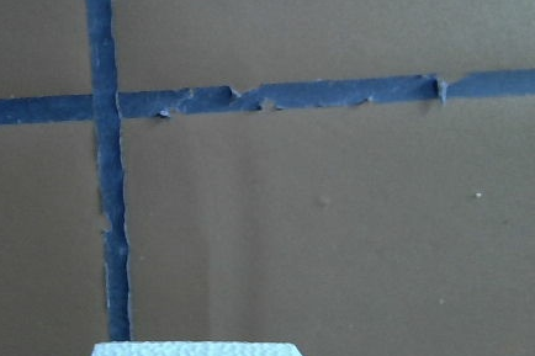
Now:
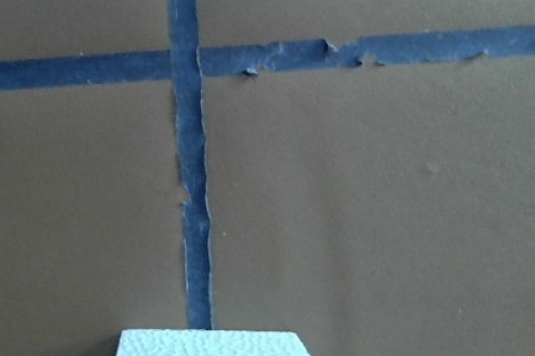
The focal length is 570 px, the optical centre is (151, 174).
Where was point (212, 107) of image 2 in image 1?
[130, 146]
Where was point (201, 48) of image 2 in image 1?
[120, 93]
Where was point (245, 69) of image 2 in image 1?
[159, 112]
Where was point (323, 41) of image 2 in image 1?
[228, 87]
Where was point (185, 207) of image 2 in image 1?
[106, 234]
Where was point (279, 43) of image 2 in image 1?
[189, 89]
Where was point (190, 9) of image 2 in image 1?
[110, 58]
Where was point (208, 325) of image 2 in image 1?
[128, 340]
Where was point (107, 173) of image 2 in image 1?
[36, 204]
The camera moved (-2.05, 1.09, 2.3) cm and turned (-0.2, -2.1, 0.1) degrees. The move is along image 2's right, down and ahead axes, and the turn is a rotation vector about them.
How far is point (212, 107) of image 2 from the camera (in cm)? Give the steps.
In image 1: (130, 146)
Lens distortion: small
Corrected for the turn = (130, 146) rotated by (0.2, 2.1, -0.1) degrees = (151, 144)
Disparity in x = 151 - 212 = -61 px
Pixels from centre = 151 - 151 = 0 px
Depth = (focal length × move right - pixels from centre × move ahead) / disparity = (570 × (-2.05) - 0 × 2.3) / (-61) = (-1168.5 - 0) / (-61) = -1168.5 / (-61) = 19.2 cm
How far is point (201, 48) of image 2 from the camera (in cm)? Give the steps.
In image 1: (120, 93)
Lens distortion: small
Corrected for the turn = (120, 93) rotated by (0.2, 2.1, -0.1) degrees = (141, 91)
Disparity in x = 141 - 201 = -60 px
Pixels from centre = 141 - 151 = -10 px
Depth = (focal length × move right - pixels from centre × move ahead) / disparity = (570 × (-2.05) - (-10) × 2.3) / (-60) = (-1168.5 - (-23)) / (-60) = -1145.5 / (-60) = 19.1 cm
